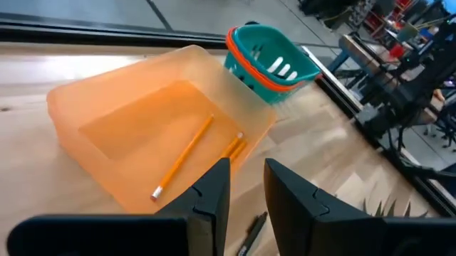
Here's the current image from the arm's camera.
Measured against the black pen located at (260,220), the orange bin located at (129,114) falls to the left in the image.
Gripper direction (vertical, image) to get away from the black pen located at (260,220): up.
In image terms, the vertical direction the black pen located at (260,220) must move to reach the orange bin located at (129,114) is up.
